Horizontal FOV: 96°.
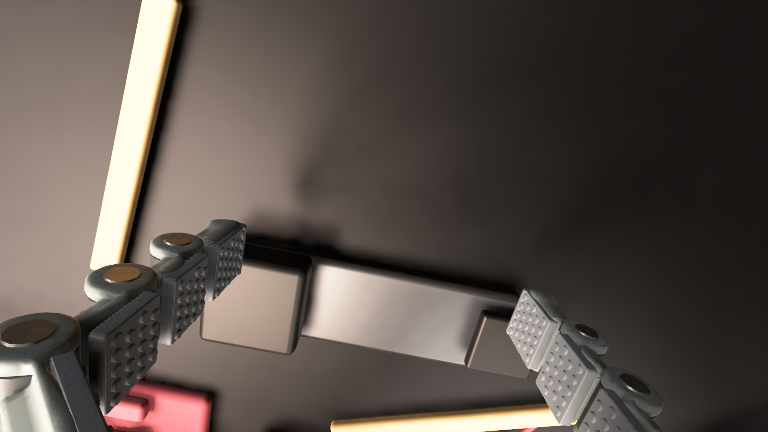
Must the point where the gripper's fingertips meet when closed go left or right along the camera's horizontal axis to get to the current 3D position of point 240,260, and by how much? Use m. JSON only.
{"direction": "left", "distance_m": 0.057}

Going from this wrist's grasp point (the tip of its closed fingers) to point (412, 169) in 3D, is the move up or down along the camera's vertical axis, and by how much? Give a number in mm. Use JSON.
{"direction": "up", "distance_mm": 50}

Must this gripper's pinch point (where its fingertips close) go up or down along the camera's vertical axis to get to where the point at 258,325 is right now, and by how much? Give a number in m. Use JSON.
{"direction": "down", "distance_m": 0.026}

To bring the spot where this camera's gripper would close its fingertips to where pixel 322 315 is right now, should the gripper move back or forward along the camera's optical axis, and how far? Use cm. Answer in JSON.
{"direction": "forward", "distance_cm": 3.8}

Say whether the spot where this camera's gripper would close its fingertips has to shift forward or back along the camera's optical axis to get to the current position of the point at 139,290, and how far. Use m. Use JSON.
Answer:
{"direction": "back", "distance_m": 0.060}

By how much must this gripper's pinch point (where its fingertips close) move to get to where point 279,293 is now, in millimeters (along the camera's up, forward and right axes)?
(-9, 16, -48)

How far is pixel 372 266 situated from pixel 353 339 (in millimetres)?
44

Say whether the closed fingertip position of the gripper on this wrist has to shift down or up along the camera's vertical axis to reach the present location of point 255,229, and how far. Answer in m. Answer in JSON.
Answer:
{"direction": "up", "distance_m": 0.020}

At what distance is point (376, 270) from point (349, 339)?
0.043 m

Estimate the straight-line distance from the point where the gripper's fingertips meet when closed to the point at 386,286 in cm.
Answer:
3.4

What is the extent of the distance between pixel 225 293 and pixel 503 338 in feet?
0.452

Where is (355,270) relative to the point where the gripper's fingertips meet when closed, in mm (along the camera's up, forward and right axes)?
(-1, 30, -14)

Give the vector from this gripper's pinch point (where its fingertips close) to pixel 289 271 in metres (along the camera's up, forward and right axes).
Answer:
(0.001, 0.013, -0.043)

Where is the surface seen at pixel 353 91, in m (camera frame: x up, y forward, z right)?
(0.058, 0.162, -0.014)

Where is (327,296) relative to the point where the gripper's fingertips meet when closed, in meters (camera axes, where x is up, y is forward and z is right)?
(-0.015, 0.035, -0.029)

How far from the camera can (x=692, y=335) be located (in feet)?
0.663

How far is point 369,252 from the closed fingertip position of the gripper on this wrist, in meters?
0.041

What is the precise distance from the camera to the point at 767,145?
0.169 meters

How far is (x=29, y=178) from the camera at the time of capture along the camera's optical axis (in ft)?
0.577

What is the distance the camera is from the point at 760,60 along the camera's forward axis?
15.7cm
